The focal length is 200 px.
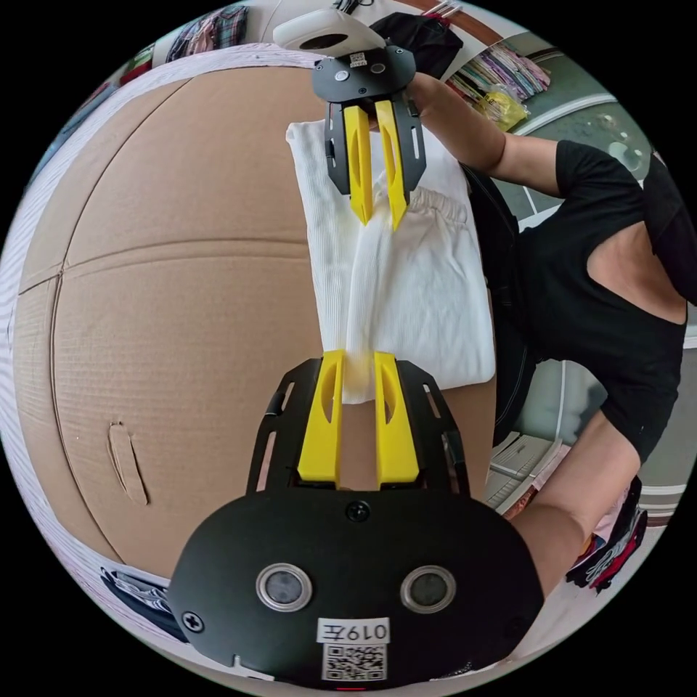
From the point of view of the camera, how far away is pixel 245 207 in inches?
8.78

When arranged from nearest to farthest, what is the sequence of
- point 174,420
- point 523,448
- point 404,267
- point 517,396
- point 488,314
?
point 174,420 → point 404,267 → point 488,314 → point 517,396 → point 523,448

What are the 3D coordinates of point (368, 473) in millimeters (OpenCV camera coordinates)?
(25, 182, 281)

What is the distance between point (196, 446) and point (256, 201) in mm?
344

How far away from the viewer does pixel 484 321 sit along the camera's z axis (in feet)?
1.19

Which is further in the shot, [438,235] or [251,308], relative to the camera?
[438,235]

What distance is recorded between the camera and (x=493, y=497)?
0.82m

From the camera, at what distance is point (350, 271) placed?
0.26 meters

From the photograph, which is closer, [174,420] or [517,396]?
[174,420]

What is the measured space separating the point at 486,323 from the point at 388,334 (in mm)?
241

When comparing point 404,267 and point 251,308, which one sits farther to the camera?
point 404,267

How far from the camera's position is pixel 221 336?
0.22 meters

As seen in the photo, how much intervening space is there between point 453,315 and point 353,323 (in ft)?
0.64

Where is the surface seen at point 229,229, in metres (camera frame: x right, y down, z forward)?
(-0.166, -0.167, 0.217)

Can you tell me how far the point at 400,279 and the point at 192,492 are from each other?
1.407 feet

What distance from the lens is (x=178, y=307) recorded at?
0.20m

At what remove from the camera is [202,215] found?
0.20 meters

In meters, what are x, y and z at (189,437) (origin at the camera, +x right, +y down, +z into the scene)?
(-0.204, 0.105, 0.194)

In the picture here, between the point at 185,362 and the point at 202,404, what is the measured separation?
5.4 cm

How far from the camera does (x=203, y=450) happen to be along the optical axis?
7.89 inches

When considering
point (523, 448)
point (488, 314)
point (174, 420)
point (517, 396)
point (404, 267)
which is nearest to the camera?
point (174, 420)

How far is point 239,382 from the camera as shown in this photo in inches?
8.83

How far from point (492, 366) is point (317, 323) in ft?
1.15
